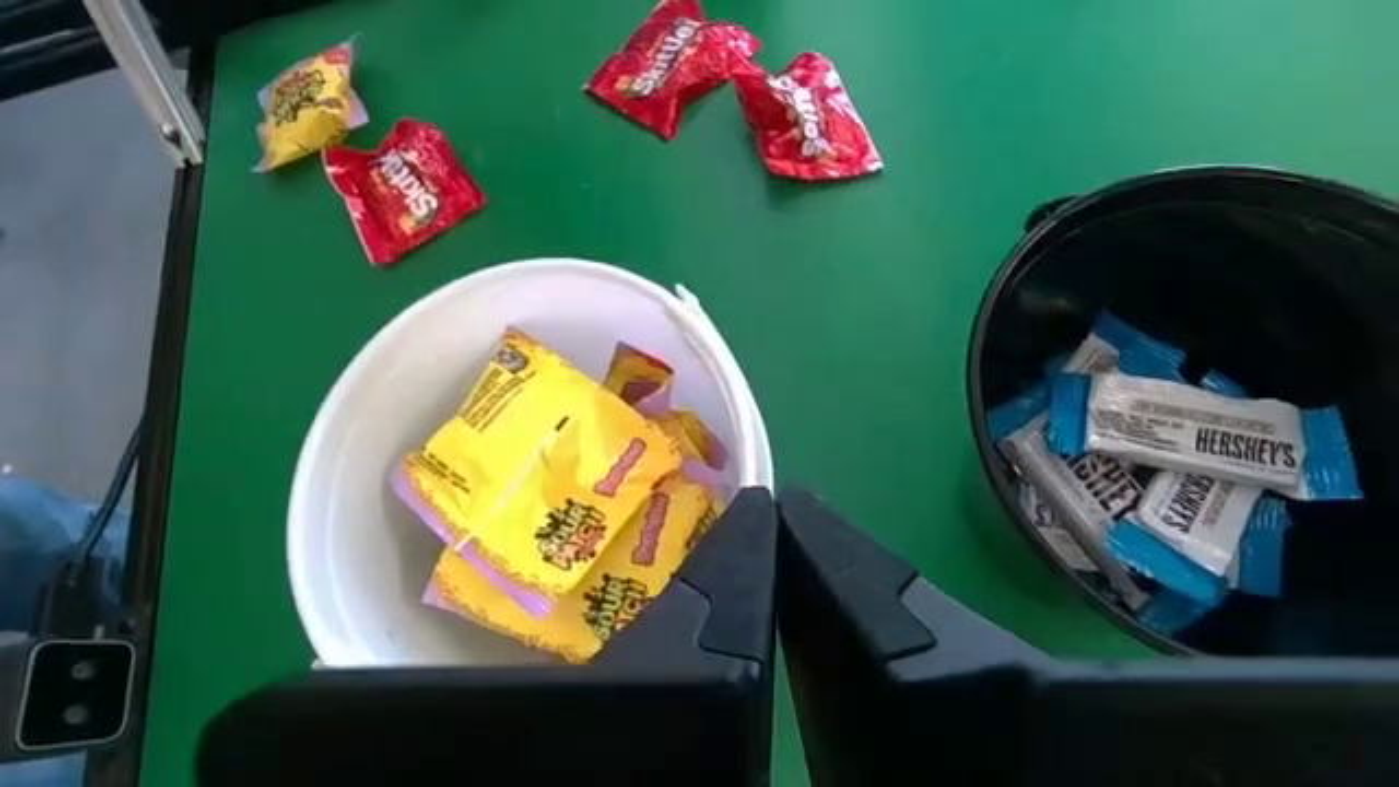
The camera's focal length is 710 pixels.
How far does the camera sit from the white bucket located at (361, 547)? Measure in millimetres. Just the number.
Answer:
239
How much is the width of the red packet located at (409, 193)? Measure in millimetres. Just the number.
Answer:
66
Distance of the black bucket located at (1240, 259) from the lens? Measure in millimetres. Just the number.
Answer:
233
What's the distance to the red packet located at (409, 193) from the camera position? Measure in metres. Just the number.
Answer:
0.395
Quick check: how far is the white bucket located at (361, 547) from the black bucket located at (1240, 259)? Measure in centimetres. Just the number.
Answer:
30.9
